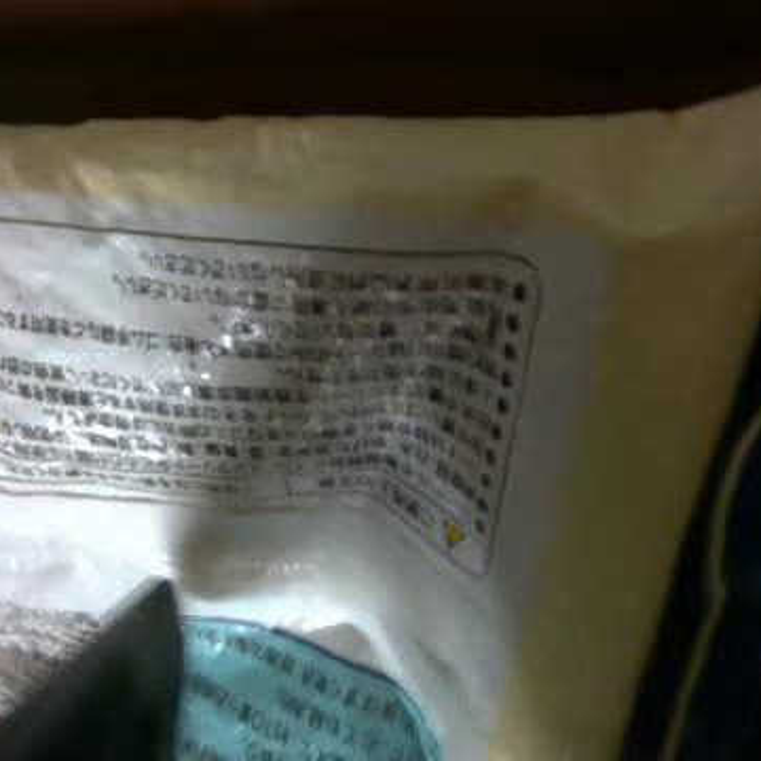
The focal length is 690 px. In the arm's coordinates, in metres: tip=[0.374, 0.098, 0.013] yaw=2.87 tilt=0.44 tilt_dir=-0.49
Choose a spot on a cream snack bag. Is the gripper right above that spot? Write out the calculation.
Cream snack bag: pixel (305, 366)
Going straight down, the gripper lands at: (379, 629)
Gap right in the picture ≈ -0.011 m
Gap up in the picture ≈ 0.036 m
Picture right, in the arm's axes = (cos(yaw), sin(yaw)) = (cos(2.87), sin(2.87)) = (-0.963, 0.268)
Picture up, in the arm's axes = (-sin(yaw), cos(yaw)) = (-0.268, -0.963)
Move = gap right * picture right + gap up * picture up = -0.011 * (-0.963, 0.268) + 0.036 * (-0.268, -0.963) = (0.001, -0.038) m
Goal = tip + move = (0.374, 0.098) + (0.001, -0.038) = (0.375, 0.060) m
Distance to move = sqrt(0.001^2 + (-0.038)^2) = 0.038 m
Lined up (within 0.02 m)? 0.038 >= 0.02, so no
